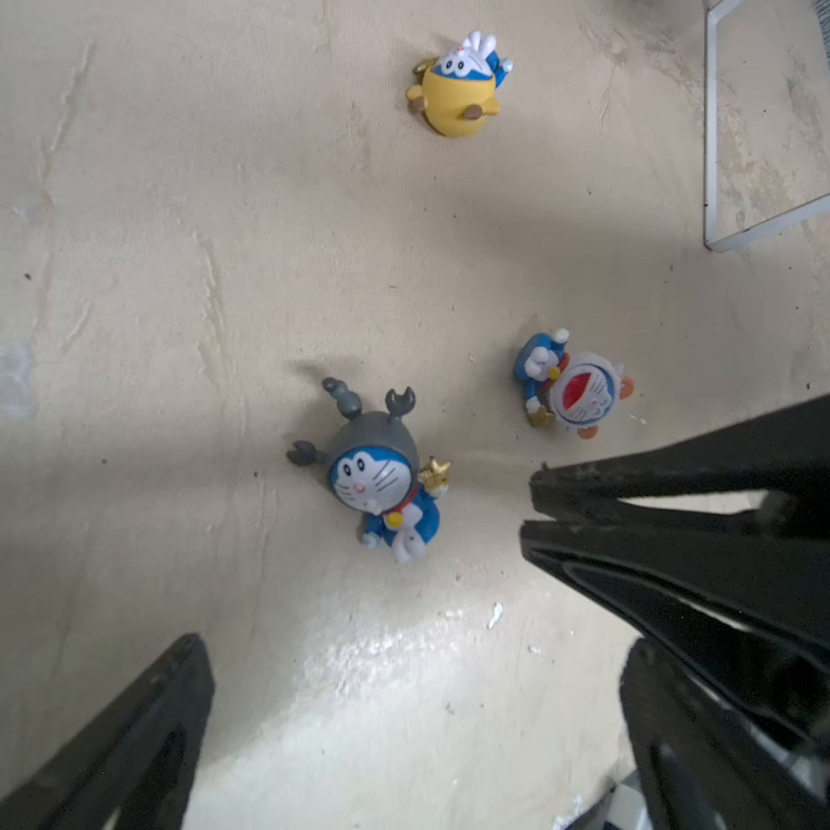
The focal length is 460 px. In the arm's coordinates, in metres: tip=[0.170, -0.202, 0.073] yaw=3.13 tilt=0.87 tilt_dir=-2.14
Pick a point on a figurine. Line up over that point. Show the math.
Figurine: at (464, 76)
Going straight down, the gripper lands at: (317, 618)
Error right in the image ≈ 0.036 m
Error up in the image ≈ 0.180 m
Image right, in the arm's axes = (cos(yaw), sin(yaw)) = (cos(3.13), sin(3.13)) = (-1.000, 0.012)
Image up, in the arm's axes = (-sin(yaw), cos(yaw)) = (-0.012, -1.000)
Move = error right × image right + error up × image up = 0.036 × (-1.000, 0.012) + 0.180 × (-0.012, -1.000) = (-0.038, -0.180) m
Target = tip + move = (0.170, -0.202) + (-0.038, -0.180) = (0.132, -0.382) m
Length of the move = √((-0.038)² + (-0.180)²) = 0.184 m
Lined up before the move (within 0.02 m)? 0.184 ≥ 0.02, so no
